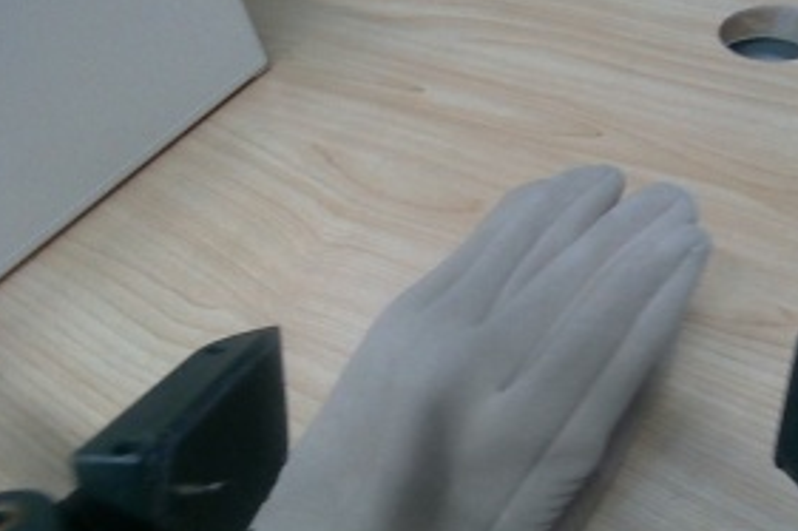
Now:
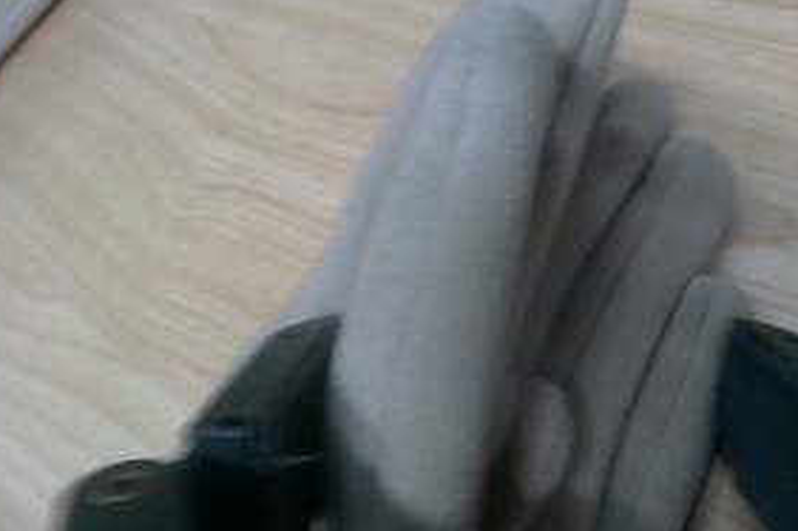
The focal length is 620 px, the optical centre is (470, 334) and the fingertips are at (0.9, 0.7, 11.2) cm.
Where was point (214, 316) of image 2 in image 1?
[343, 319]
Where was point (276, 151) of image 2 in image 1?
[379, 227]
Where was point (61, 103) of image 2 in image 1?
[209, 186]
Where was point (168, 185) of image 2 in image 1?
[301, 242]
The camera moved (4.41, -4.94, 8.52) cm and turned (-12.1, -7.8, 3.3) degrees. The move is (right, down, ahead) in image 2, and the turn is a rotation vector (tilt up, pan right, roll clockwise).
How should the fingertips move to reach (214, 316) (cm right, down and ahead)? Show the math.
Same point in image 1: (343, 319)
Lens distortion: small
With the camera's turn undone = (343, 319) rotated by (12.1, 7.8, -3.3) degrees = (423, 192)
Parallax in x = 423 - 214 = 209 px
Pixels from centre = 423 - 470 = -47 px
Depth = (focal length × move right - pixels from centre × move ahead) / parallax = (620 × 4.41 - (-47) × 8.52) / 209 = (2734.2 - (-400.44)) / 209 = 3134.64 / 209 = 15.0 cm
Right of the camera = (x - centre x) × depth / focal length = (214 - 470) × 15.0 / 620 = -6.2 cm
Down from the camera = (y - centre y) × depth / focal length = (316 - 334) × 15.0 / 620 = -0.4 cm
From the fingertips = (right, down, depth) - fingertips = (-6.2, -0.4, 15.0) - (0.9, 0.7, 11.2) = (-7.1, -1.1, 3.8) cm
Would the fingertips close on that exact spot? no
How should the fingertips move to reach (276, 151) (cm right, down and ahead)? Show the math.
Same point in image 1: (379, 227)
Lens distortion: small
With the camera's turn undone = (379, 227) rotated by (12.1, 7.8, -3.3) degrees = (451, 90)
Parallax in x = 451 - 276 = 175 px
Pixels from centre = 451 - 470 = -19 px
Depth = (focal length × move right - pixels from centre × move ahead) / parallax = (620 × 4.41 - (-19) × 8.52) / 175 = (2734.2 - (-161.88)) / 175 = 2896.08 / 175 = 16.5 cm
Right of the camera = (x - centre x) × depth / focal length = (276 - 470) × 16.5 / 620 = -5.2 cm
Down from the camera = (y - centre y) × depth / focal length = (151 - 334) × 16.5 / 620 = -4.9 cm
From the fingertips = (right, down, depth) - fingertips = (-5.2, -4.9, 16.5) - (0.9, 0.7, 11.2) = (-6.1, -5.6, 5.3) cm
Would the fingertips close on that exact spot? no
